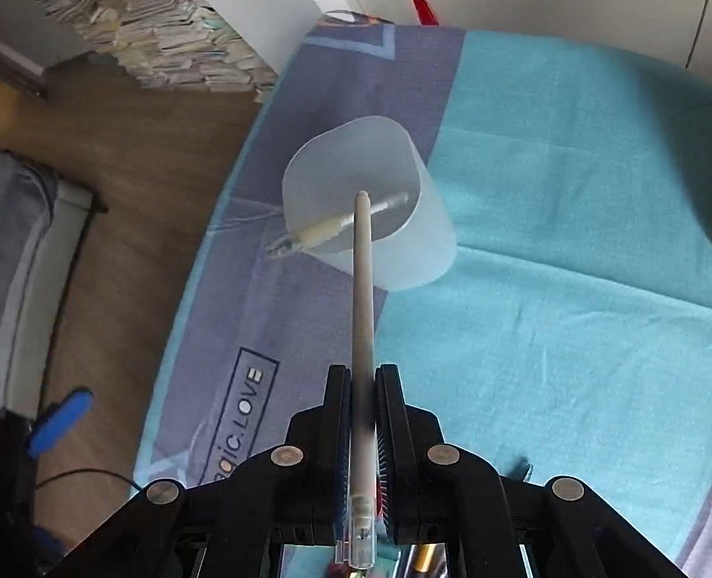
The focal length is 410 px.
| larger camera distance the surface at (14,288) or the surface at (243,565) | the surface at (14,288) |
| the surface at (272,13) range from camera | 55.9 cm |
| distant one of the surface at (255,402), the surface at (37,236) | the surface at (37,236) |
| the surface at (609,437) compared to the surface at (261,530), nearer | the surface at (261,530) |
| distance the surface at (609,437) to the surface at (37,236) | 155.8 cm |
